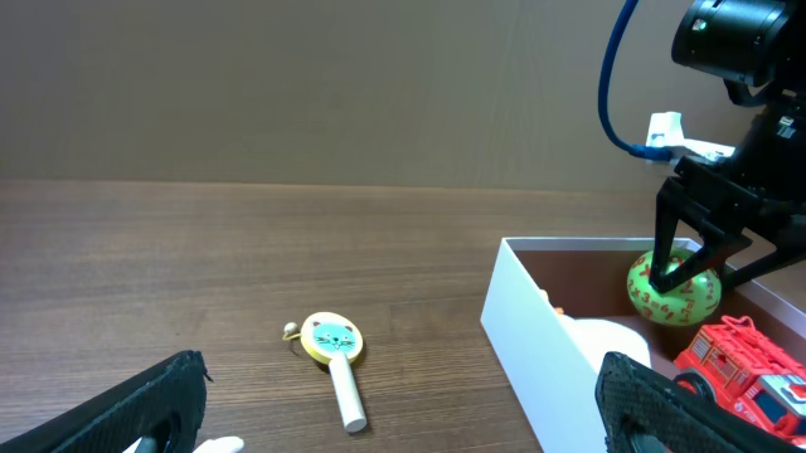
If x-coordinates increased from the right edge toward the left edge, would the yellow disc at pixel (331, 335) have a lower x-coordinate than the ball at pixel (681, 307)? no
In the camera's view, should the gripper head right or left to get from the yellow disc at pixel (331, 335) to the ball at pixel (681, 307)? right
